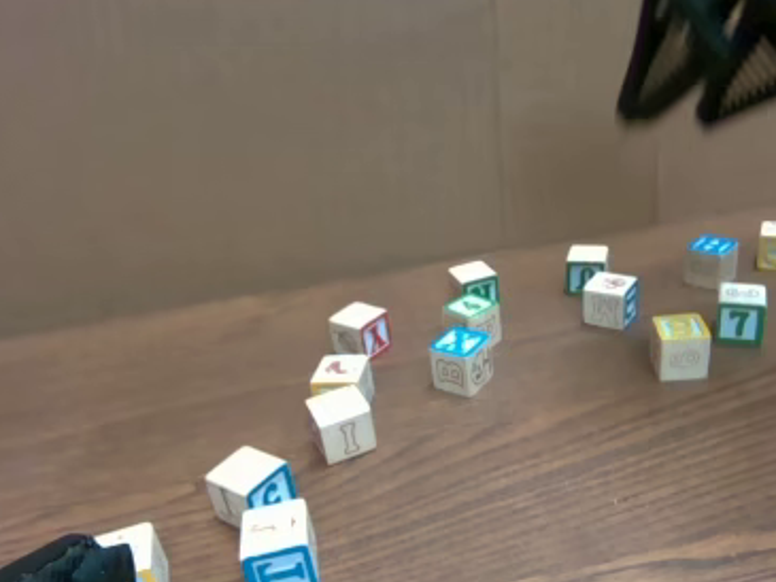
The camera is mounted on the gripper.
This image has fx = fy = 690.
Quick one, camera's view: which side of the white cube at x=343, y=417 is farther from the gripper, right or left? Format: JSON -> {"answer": "left"}
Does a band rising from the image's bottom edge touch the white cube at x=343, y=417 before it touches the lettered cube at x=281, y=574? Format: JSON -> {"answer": "no"}
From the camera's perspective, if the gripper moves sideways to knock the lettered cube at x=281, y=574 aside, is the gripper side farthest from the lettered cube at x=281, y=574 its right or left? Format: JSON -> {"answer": "right"}
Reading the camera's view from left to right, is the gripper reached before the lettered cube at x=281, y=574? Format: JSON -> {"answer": "no"}
